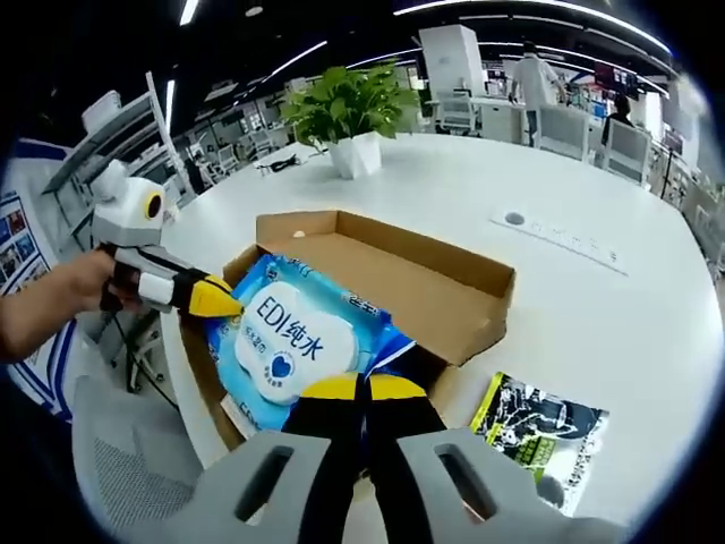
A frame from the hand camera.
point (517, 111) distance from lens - 6.6 feet
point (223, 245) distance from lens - 1.8 feet
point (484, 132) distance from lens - 7.7 feet
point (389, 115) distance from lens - 1.8 feet
